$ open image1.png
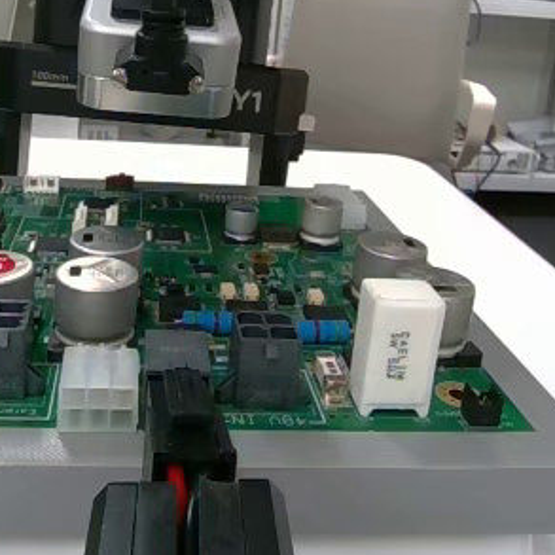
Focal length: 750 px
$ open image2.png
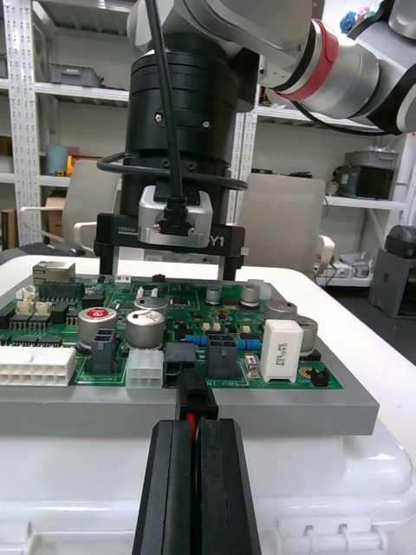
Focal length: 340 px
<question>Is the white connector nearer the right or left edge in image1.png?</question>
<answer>left</answer>
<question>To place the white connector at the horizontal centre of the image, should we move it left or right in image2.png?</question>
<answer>right</answer>
